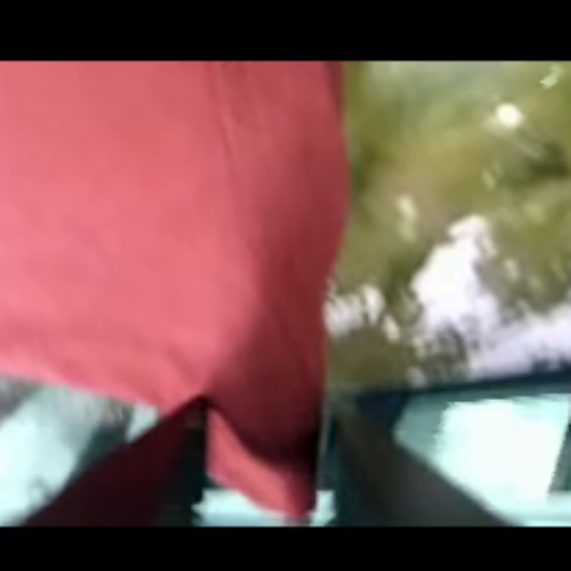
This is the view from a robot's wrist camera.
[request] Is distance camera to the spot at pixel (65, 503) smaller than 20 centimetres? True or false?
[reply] True.
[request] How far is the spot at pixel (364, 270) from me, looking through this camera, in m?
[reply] 0.146 metres from the camera.
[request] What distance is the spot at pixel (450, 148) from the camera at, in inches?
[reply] Roughly 4.8 inches.
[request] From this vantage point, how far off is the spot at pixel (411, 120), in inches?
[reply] 4.8 inches from the camera.
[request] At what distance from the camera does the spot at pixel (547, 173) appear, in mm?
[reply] Its depth is about 115 millimetres.
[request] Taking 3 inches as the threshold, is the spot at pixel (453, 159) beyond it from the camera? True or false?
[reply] True.
